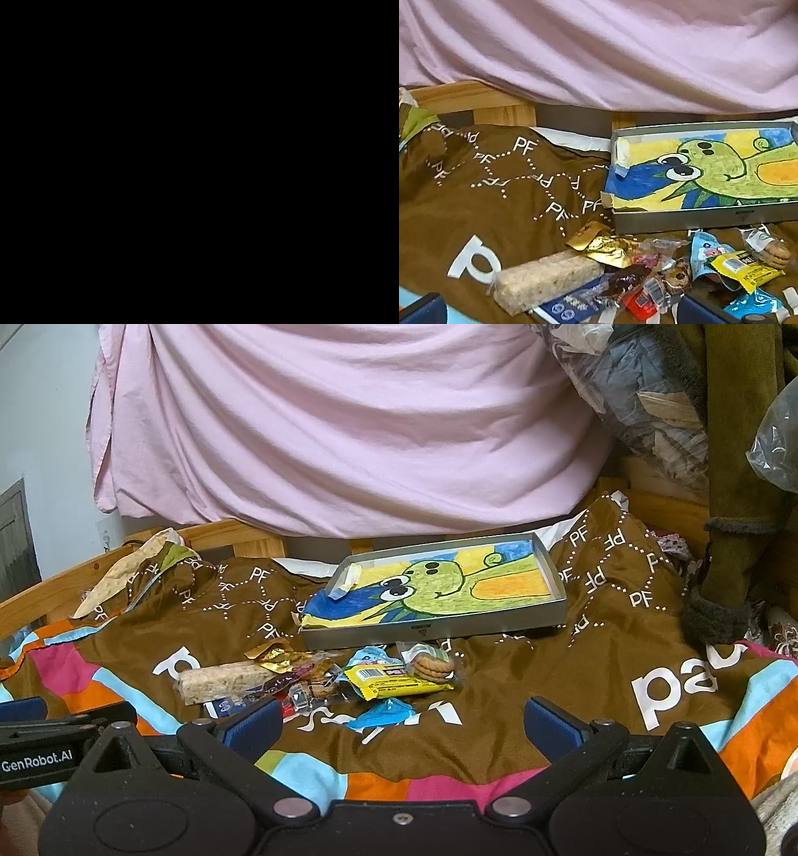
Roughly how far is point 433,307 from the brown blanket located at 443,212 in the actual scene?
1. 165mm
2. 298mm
2
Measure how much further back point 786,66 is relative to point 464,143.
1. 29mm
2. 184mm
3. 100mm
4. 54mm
3
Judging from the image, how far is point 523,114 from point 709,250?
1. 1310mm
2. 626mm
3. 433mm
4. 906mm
3
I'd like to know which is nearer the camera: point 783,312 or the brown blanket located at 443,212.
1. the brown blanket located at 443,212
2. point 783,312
2
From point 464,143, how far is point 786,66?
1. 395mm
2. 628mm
2
